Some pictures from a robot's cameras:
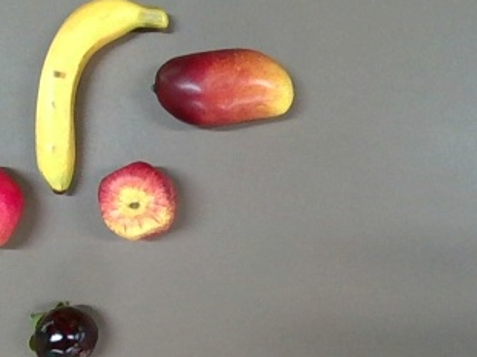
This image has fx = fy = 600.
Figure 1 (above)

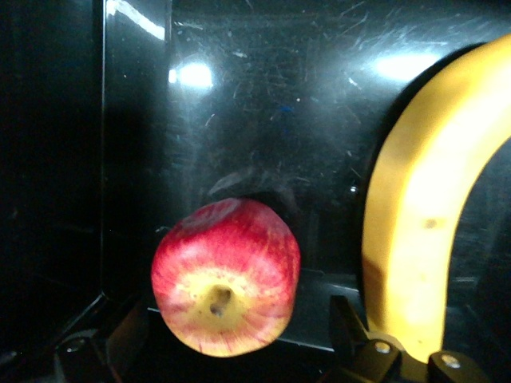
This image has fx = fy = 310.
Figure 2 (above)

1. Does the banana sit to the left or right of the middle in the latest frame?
right
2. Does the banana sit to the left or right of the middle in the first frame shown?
left
